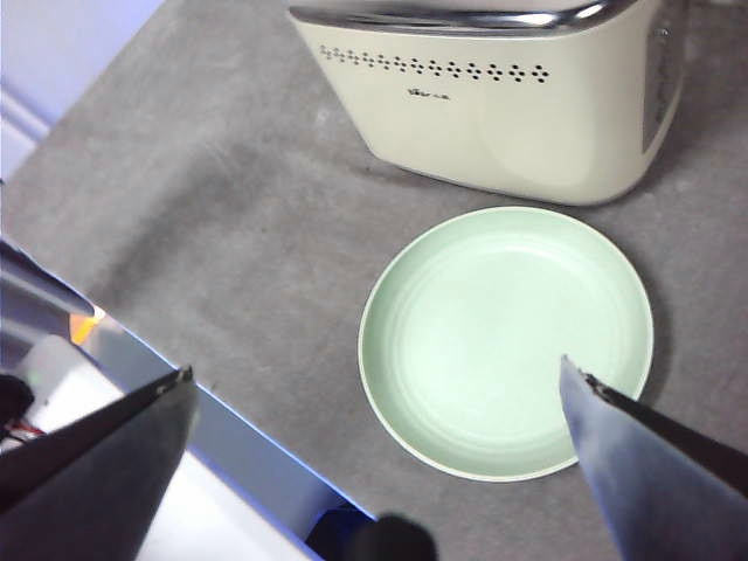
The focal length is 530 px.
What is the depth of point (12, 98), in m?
1.42
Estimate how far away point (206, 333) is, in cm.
48.8
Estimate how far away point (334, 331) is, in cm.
43.8
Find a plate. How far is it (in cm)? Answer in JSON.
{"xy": [503, 339], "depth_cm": 38.1}
